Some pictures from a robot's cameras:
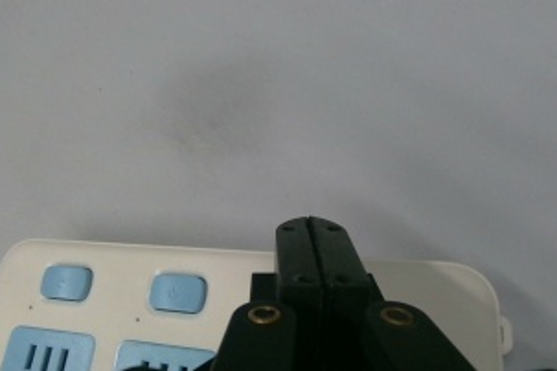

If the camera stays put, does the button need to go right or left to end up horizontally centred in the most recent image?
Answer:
right
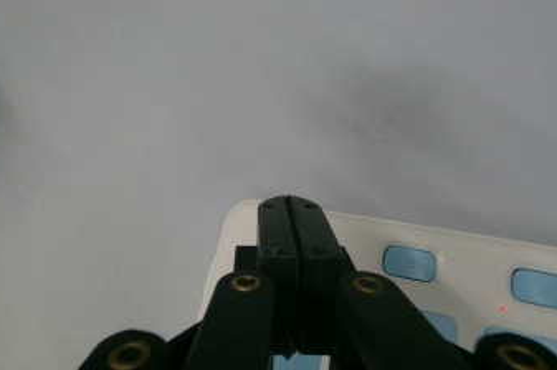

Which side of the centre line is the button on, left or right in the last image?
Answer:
right
